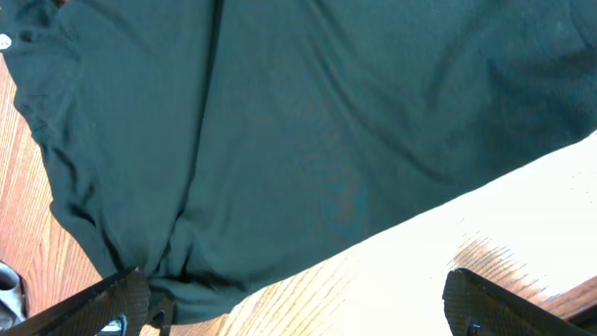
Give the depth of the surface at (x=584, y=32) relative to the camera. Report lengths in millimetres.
205 mm
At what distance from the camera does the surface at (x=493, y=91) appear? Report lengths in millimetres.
231 mm
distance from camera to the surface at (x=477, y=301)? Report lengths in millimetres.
79 mm
